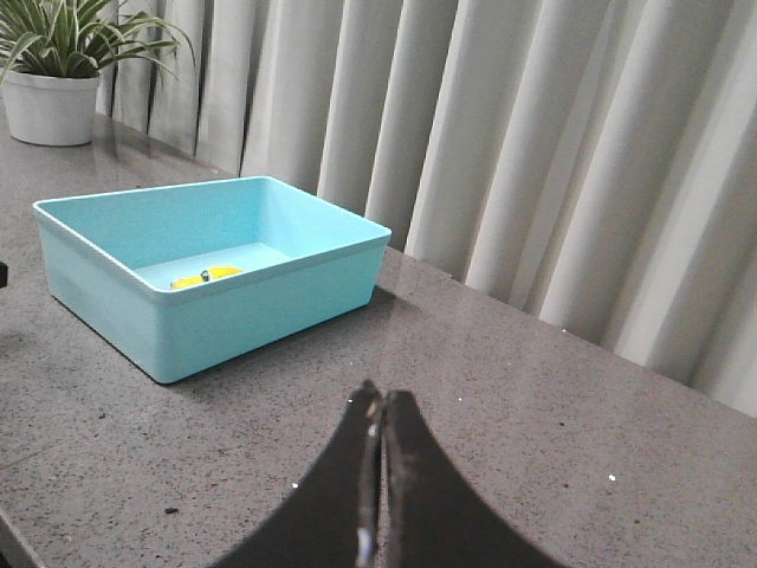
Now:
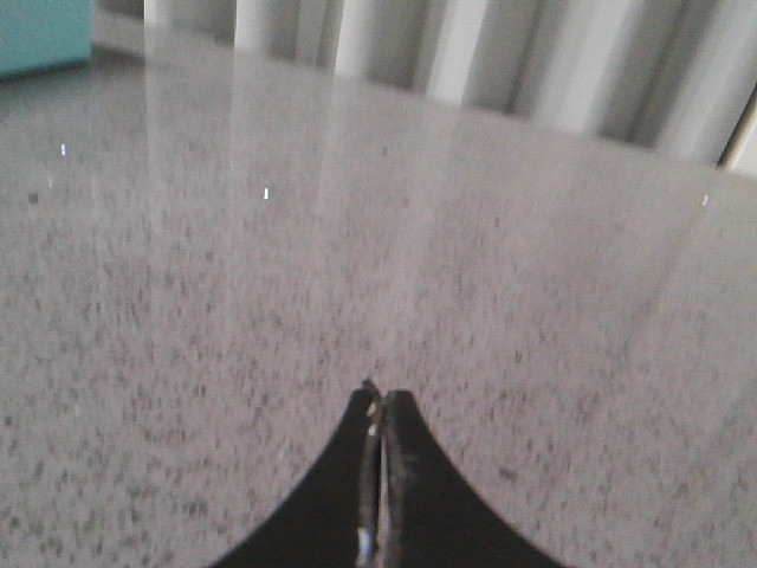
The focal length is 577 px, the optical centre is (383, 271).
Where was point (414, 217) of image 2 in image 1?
[572, 498]
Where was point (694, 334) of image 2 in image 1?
out of view
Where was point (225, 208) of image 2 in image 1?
hidden
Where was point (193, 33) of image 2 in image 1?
[437, 267]
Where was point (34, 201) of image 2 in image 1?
hidden
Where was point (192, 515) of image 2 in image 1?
out of view
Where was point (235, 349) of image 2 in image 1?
out of view
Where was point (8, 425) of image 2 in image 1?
out of view
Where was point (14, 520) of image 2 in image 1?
out of view
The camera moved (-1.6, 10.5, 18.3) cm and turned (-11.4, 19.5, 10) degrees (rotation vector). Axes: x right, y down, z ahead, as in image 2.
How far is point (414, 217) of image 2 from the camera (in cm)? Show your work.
Match in image 1: (572, 498)
Lens distortion: small
With the camera's turn undone = (572, 498) rotated by (11.4, -19.5, -10) degrees = (388, 349)
Disparity in y = 349 - 217 = 132 px
Pixels from centre = 349 - 271 = 78 px
Depth = (focal length * move down - pixels from centre * move ahead) / disparity = (577 * 10.5 - 78 * 18.3) / 132 = (6058.5 - 1427.4) / 132 = 4631.1 / 132 = 35.1 cm
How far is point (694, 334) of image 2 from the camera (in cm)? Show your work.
Match in image 1: out of view, so can't triangulate
Depth by eye ≈ 29.8 cm
